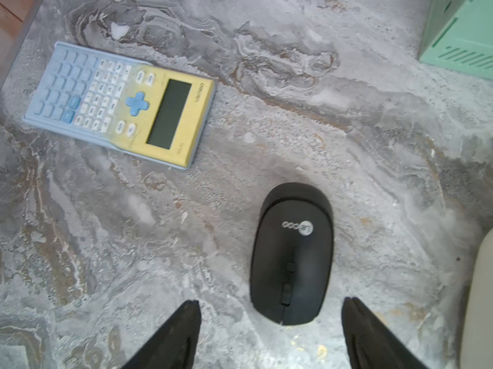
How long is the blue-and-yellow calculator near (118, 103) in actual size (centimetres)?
15.8
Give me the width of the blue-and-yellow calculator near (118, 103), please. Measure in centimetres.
8.0
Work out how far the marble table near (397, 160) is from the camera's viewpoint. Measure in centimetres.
17.6
